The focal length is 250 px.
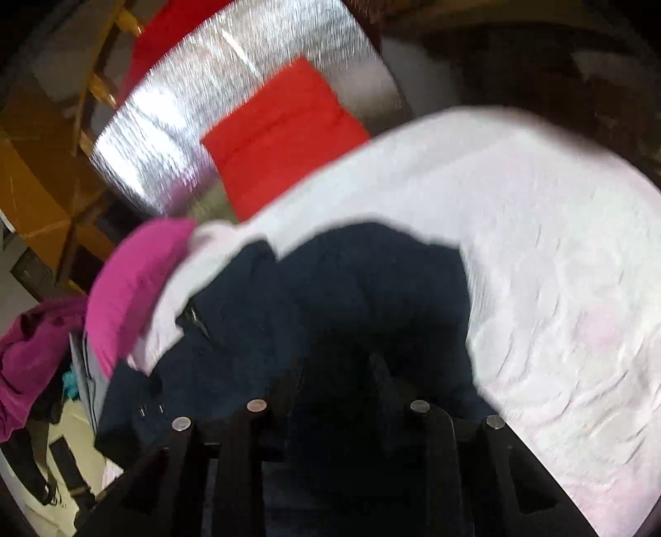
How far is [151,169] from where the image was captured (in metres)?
0.654

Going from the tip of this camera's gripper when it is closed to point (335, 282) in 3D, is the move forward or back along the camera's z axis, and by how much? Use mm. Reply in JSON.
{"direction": "forward", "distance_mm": 85}

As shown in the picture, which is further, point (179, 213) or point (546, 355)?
point (179, 213)

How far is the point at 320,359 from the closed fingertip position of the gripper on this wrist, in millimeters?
56

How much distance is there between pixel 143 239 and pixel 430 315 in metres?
0.564

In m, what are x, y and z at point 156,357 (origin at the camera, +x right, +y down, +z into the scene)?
(-0.422, 0.157, 0.477)

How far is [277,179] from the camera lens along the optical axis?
55.6 centimetres

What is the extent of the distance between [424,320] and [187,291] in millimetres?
471

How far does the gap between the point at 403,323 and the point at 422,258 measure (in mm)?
53

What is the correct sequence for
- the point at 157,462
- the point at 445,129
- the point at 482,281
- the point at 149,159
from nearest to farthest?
1. the point at 157,462
2. the point at 482,281
3. the point at 445,129
4. the point at 149,159

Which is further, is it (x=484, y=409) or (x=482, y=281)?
(x=482, y=281)

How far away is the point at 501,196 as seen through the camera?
209 mm

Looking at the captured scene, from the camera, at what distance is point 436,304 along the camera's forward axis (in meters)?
0.154

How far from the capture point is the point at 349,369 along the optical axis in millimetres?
167

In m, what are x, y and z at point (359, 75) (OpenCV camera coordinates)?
(0.073, -0.644, 0.557)

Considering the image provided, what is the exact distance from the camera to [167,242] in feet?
1.383

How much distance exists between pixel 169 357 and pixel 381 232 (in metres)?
0.372

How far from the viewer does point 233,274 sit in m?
0.302

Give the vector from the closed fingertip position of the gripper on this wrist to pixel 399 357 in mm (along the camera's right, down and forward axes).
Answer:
(39, 5, 22)

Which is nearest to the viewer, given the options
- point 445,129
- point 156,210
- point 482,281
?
point 482,281

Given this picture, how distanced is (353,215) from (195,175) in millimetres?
717

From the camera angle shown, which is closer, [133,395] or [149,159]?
[133,395]

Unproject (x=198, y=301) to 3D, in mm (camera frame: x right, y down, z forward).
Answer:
(-177, 15, 296)

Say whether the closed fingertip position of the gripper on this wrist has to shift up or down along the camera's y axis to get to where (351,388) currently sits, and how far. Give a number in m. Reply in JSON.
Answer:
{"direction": "down", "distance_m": 0.028}

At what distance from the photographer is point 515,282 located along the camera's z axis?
0.159 m

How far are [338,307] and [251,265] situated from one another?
0.156 m

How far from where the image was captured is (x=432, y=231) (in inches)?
9.23
